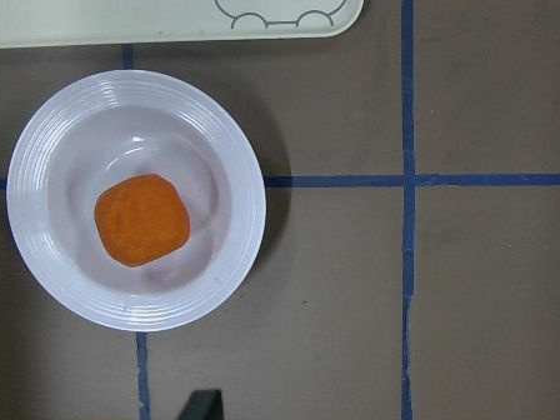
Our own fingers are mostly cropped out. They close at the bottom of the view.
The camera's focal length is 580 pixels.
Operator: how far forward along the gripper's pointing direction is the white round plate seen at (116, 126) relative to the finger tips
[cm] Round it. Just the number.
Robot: 34
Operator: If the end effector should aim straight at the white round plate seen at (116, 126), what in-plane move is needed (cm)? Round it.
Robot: left 21 / up 8
